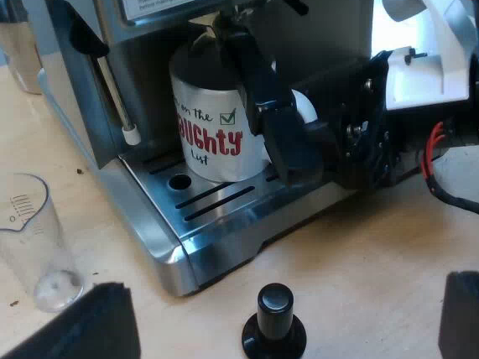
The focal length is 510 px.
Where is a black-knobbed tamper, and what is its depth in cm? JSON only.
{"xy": [273, 327], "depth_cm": 35.5}
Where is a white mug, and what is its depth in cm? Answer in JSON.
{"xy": [210, 130], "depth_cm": 38.6}
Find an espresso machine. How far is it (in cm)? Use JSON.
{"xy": [75, 88], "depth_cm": 39.3}
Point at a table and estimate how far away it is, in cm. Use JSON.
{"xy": [377, 264], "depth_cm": 44.6}
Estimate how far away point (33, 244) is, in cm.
34.4
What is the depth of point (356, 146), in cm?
32.9
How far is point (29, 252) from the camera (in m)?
0.35
